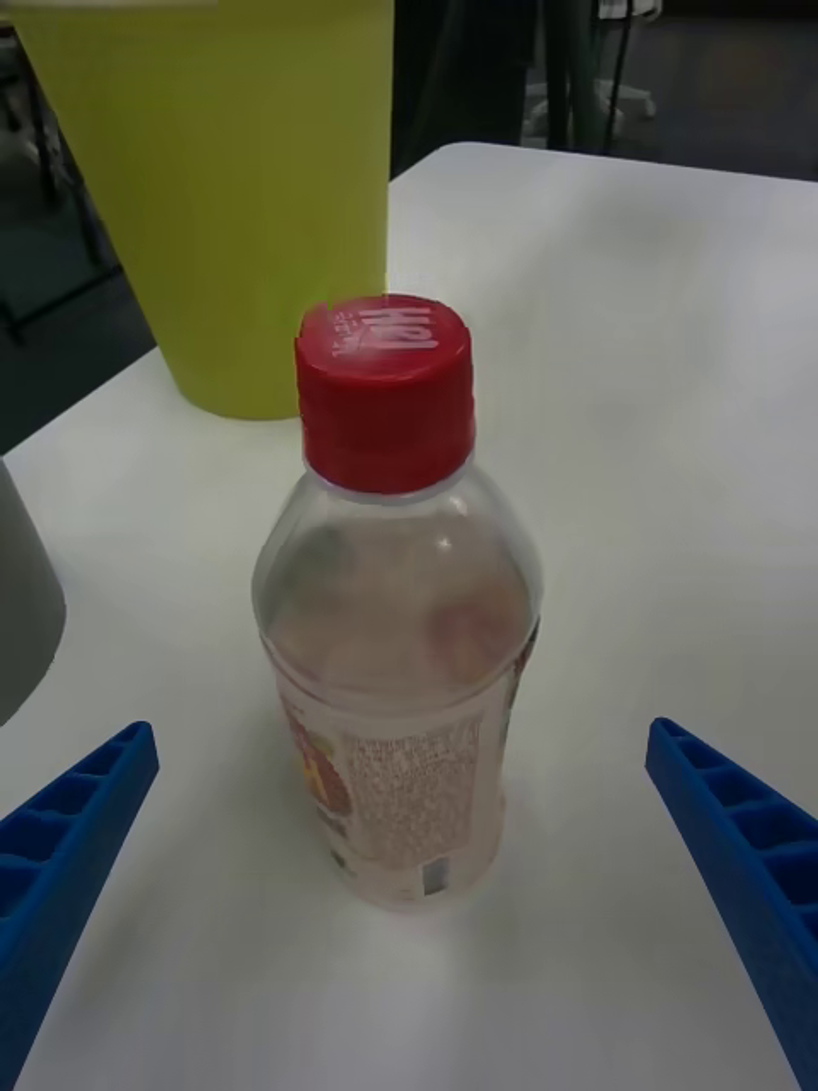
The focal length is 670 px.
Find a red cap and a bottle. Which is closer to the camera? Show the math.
Red cap: pixel (384, 396), depth: about 10.3 cm
Bottle: pixel (399, 619), depth: about 13.3 cm
Compare the depths: 10.3 < 13.3
Answer: red cap
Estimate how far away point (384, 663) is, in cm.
13.7
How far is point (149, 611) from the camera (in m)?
0.346
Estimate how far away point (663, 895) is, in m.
0.245
